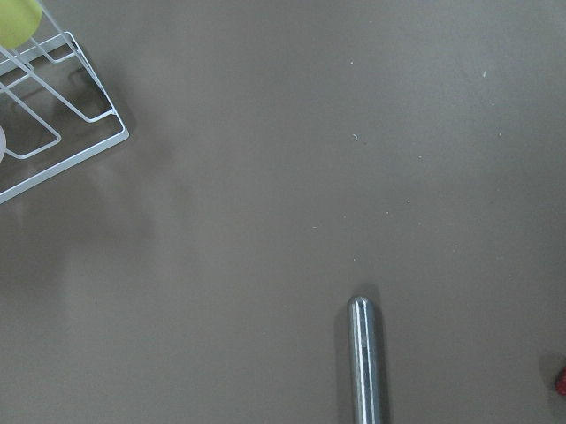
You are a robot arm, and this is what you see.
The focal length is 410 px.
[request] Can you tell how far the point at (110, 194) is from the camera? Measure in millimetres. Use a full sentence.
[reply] The camera sees the point at (110, 194) at a depth of 392 mm.
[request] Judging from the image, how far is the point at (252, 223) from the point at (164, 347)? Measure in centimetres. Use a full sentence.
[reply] As the crow flies, the point at (252, 223) to the point at (164, 347) is 13.6 cm.
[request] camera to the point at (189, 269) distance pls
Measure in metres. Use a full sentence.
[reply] The point at (189, 269) is at a depth of 0.380 m.
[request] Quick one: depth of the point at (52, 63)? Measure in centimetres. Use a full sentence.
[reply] The point at (52, 63) appears at a camera distance of 41.7 cm.
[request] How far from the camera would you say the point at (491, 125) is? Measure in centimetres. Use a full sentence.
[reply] Relative to the camera, the point at (491, 125) sits at a depth of 43.2 cm.
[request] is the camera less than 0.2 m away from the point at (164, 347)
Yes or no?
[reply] no
